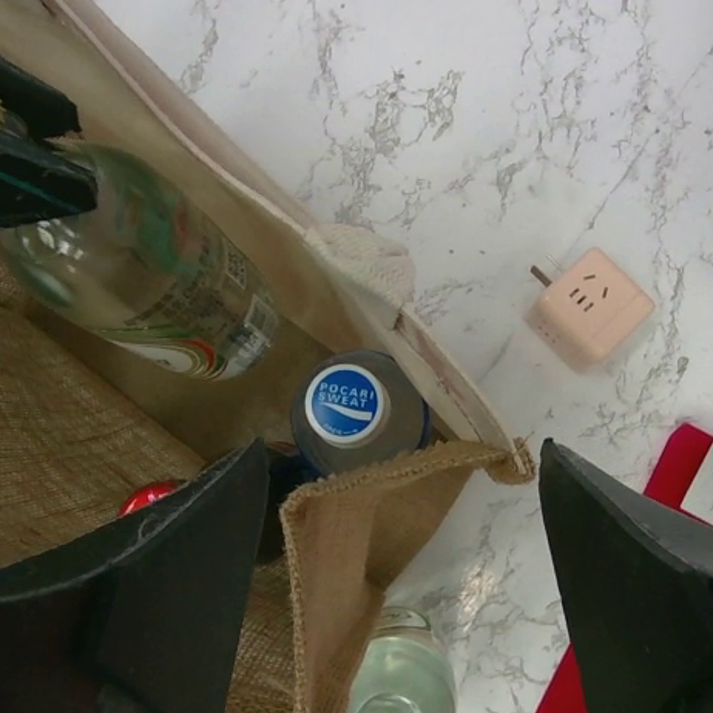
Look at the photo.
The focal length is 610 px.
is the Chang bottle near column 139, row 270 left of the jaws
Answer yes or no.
yes
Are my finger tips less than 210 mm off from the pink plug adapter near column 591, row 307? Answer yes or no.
no
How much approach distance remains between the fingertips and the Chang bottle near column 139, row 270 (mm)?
80 mm
